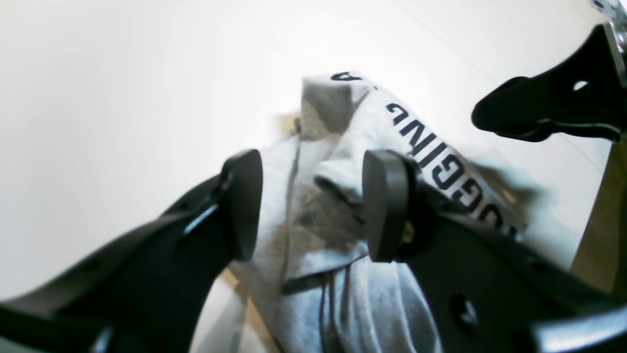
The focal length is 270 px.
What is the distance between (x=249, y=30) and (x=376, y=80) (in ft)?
0.463

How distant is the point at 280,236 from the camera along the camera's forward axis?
181 millimetres

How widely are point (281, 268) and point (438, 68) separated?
0.940 feet

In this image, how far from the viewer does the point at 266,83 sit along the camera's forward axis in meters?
0.252

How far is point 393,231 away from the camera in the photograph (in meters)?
0.088

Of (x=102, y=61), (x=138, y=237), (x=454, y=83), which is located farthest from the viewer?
(x=454, y=83)

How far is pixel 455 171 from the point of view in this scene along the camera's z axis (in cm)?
19.7

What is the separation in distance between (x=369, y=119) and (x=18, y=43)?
0.297m

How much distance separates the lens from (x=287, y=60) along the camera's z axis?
10.54 inches

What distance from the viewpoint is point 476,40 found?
1.126 feet

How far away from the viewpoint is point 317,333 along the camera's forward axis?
0.156 meters

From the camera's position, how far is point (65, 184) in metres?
0.184

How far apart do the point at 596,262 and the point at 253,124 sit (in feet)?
1.180

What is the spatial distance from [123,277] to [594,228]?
0.396 m

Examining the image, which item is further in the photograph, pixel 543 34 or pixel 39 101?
pixel 543 34

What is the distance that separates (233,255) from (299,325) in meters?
0.088

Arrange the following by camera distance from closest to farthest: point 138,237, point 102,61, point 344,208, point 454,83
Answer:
point 138,237 < point 344,208 < point 102,61 < point 454,83

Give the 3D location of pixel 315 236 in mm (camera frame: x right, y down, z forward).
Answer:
(-2, 33, 153)

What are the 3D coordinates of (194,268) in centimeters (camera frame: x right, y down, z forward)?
(-3.6, 2.6, 7.7)

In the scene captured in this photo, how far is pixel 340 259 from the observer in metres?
0.149

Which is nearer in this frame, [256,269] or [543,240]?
[256,269]

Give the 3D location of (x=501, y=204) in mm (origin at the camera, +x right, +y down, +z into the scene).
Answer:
(139, 19, 201)

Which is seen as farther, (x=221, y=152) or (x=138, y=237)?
(x=221, y=152)
